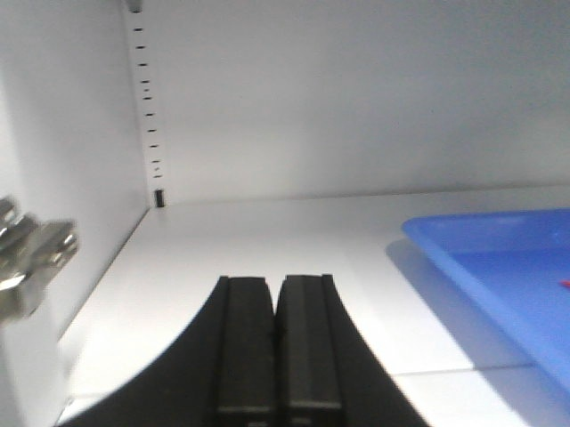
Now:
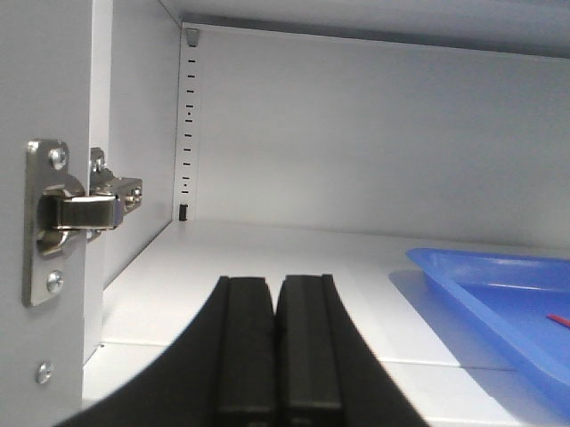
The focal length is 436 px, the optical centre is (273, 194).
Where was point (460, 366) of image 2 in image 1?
[473, 369]
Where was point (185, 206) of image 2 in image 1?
[161, 191]
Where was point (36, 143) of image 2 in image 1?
out of view
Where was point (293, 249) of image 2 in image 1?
[280, 228]
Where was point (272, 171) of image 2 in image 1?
[247, 141]
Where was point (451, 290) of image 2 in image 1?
[456, 275]
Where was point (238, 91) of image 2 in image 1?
[197, 57]
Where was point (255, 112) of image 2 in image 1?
[220, 79]
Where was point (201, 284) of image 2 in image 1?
[182, 293]
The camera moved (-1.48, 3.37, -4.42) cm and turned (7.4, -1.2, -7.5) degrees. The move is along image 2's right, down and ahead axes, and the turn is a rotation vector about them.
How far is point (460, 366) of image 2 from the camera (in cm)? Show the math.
Match in image 1: (473, 369)
Lens distortion: small
Corrected for the turn = (473, 369) rotated by (-7.4, 1.2, 7.5) degrees = (468, 468)
Shift in y = 468 - 366 = 102 px
Pixels from centre = 468 - 194 = 274 px
Depth = (focal length * move down - pixels from centre * move ahead) / shift = (436 * 3.37 - 274 * (-4.42)) / 102 = (1469.32 - (-1211.08)) / 102 = 2680.4 / 102 = 26.3 cm
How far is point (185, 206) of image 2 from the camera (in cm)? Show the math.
Match in image 1: (161, 191)
Lens distortion: small
Corrected for the turn = (161, 191) rotated by (-7.4, 1.2, 7.5) degrees = (168, 233)
Shift in y = 233 - 206 = 27 px
Pixels from centre = 233 - 194 = 39 px
Depth = (focal length * move down - pixels from centre * move ahead) / shift = (436 * 3.37 - 39 * (-4.42)) / 27 = (1469.32 - (-172.38)) / 27 = 1641.7 / 27 = 60.8 cm
